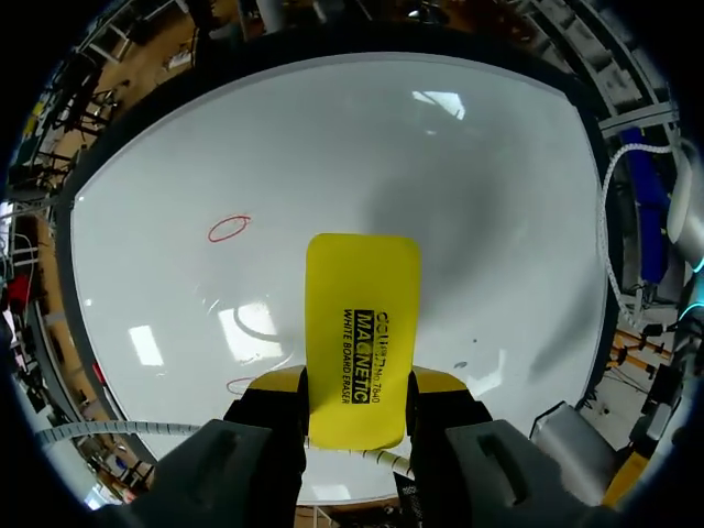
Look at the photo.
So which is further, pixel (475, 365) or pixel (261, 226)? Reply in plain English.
Comparing how far pixel (475, 365) and pixel (261, 226) are from the camera, the farther is pixel (475, 365).
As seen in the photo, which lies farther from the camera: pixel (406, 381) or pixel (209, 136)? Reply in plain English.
Checking pixel (406, 381) against pixel (209, 136), the farther from the camera turns out to be pixel (209, 136).
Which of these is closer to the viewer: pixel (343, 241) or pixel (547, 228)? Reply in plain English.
Comparing how far pixel (343, 241) and pixel (547, 228) are from the camera, the nearer is pixel (343, 241).
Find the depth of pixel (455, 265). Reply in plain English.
The camera is separated from pixel (455, 265) by 19.2 centimeters.
